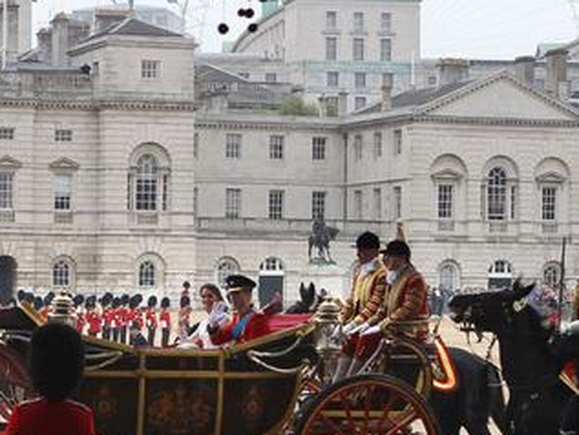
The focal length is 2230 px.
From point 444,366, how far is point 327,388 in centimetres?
191

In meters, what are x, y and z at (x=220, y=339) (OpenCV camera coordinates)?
(-0.58, 1.01, 18.60)

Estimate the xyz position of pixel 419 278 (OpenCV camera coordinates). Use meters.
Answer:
(1.00, 0.47, 17.30)

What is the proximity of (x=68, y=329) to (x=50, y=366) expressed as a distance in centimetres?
38

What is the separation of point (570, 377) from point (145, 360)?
341 cm

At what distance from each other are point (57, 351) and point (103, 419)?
3927 mm

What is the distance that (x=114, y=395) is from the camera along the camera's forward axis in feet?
49.7

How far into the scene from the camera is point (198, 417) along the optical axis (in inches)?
609

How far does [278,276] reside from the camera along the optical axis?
225 feet

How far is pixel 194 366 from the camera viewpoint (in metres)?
15.5

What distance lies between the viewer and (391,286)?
17.3m

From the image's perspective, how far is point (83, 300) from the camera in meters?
61.4

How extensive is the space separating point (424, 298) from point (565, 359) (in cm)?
125

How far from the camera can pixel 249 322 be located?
1782cm

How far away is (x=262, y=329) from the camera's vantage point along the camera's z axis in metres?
17.7

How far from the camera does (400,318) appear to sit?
17149mm

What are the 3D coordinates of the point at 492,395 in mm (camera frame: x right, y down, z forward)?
(1644, 1448, 18318)

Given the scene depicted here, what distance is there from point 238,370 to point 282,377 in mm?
332
